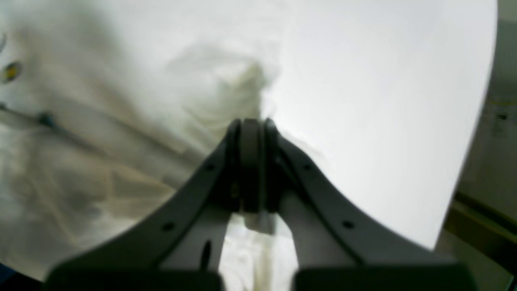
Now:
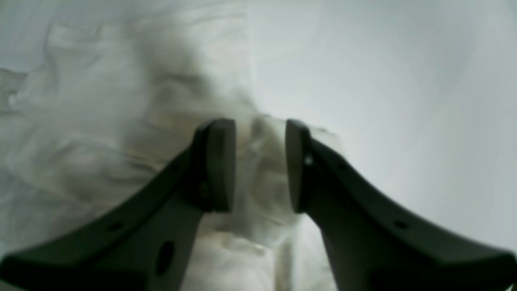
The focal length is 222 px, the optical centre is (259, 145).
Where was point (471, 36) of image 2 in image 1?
out of view
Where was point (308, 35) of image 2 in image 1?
out of view
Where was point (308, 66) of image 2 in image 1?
out of view
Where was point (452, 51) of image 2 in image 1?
out of view
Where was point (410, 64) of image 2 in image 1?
out of view
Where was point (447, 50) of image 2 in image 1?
out of view
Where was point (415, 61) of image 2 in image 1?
out of view
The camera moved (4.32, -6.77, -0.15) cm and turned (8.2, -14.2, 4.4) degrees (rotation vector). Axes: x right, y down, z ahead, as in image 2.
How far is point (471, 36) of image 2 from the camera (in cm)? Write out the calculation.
Match in image 1: out of view, so can't triangulate
Depth ≈ 19.8 cm
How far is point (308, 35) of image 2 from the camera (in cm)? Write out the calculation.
Match in image 1: out of view, so can't triangulate
Depth ≈ 20.0 cm
